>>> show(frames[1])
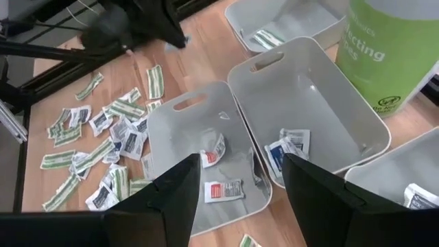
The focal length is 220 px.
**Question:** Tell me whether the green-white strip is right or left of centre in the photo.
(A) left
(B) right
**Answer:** A

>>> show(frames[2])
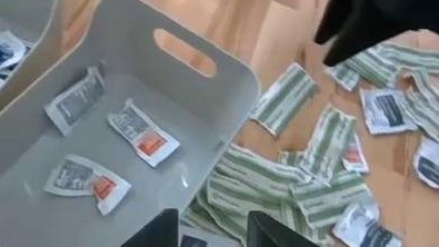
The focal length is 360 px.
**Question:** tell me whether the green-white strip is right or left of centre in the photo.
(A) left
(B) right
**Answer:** B

